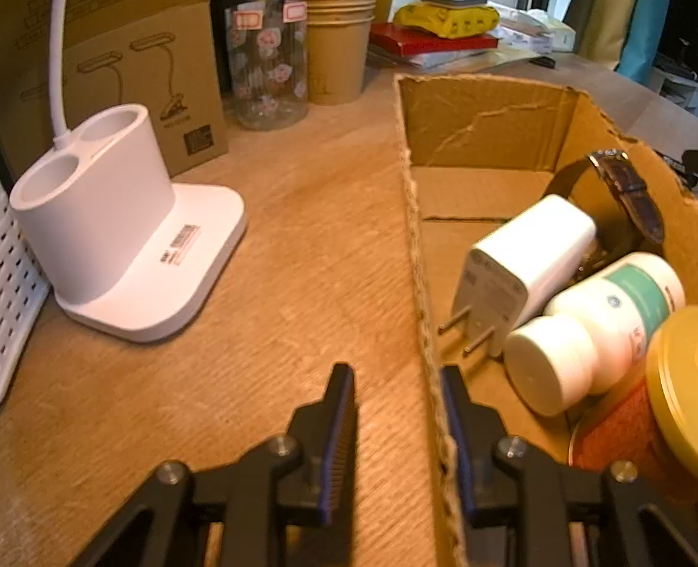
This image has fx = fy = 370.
Which sits closer to the camera, the spot at (533, 312) or the spot at (353, 15), in this frame?
the spot at (533, 312)
Give me the depth of the spot at (519, 127).
approximately 20 centimetres
At what distance from the camera does the spot at (377, 371) appear?
approximately 14 centimetres
